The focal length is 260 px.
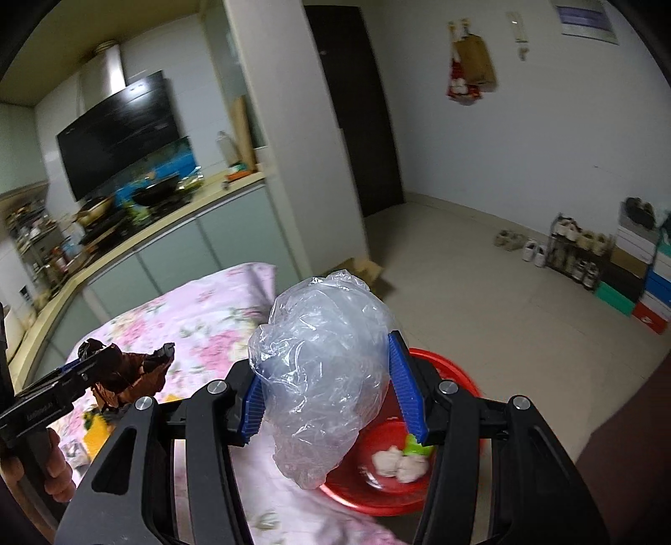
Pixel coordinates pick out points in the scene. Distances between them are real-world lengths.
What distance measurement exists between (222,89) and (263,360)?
185.4 cm

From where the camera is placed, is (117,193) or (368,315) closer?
(368,315)

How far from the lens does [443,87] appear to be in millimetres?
1386

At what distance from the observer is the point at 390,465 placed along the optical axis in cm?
29.8

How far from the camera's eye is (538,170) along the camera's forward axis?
3.768 feet

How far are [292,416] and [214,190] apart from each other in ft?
4.353

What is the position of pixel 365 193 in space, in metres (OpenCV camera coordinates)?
(0.289, -0.734, 2.226)

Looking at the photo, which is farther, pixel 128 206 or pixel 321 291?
pixel 128 206

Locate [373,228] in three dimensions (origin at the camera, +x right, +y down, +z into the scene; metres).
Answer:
(0.330, -0.391, 2.106)

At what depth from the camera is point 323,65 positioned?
1.536 metres

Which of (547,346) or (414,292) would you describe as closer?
(547,346)

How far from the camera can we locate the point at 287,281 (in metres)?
1.515

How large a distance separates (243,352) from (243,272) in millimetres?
253

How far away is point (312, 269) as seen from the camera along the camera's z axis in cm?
123.5

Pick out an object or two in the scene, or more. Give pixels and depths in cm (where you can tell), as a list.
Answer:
- red basket [457, 373]: 26.0 cm
- clear bag [318, 369]

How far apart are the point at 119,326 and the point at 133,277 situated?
0.727 m

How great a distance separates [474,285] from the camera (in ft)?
4.184

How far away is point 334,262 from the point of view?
4.190 ft
